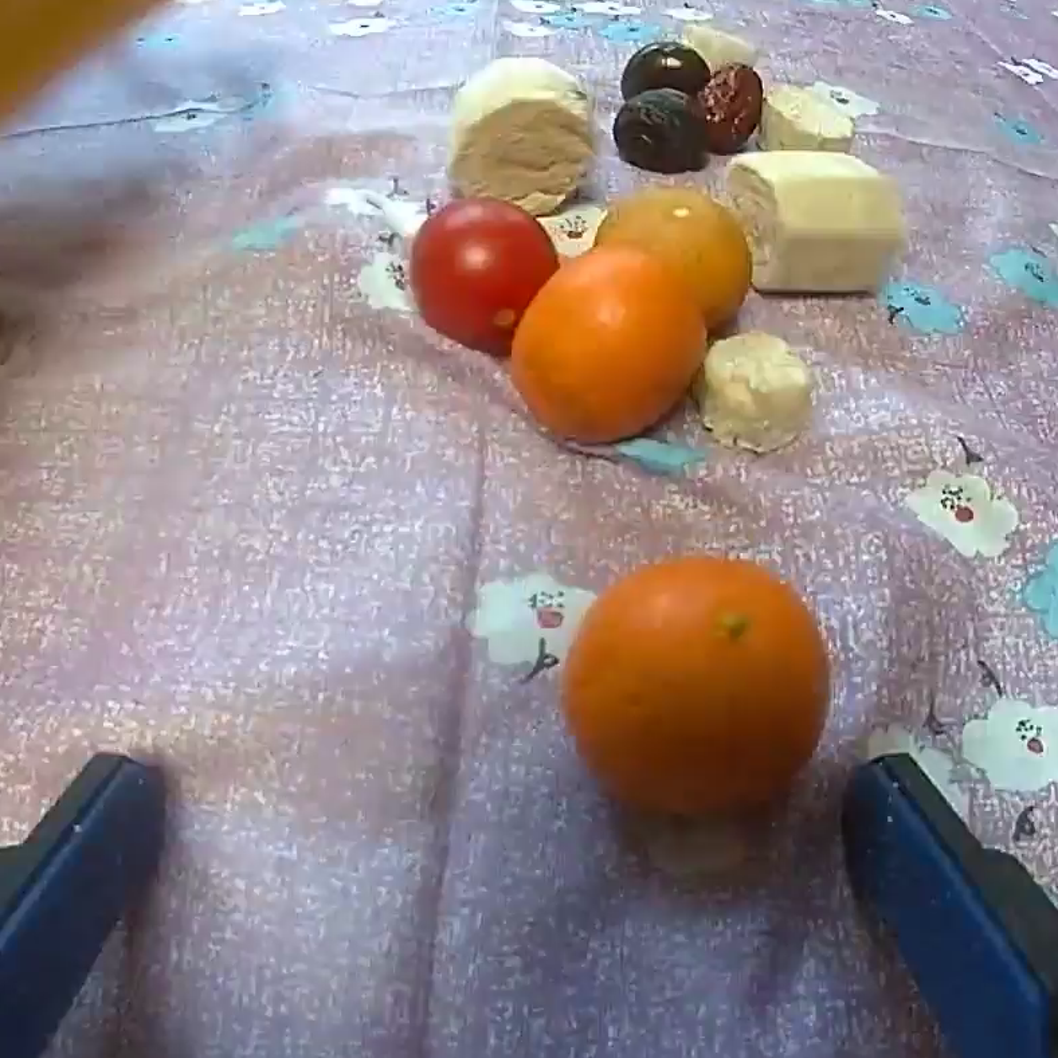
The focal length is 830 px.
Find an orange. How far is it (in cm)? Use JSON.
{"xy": [694, 673], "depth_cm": 9.3}
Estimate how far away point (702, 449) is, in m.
0.148
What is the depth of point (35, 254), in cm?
19.2
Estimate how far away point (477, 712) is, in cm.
11.9
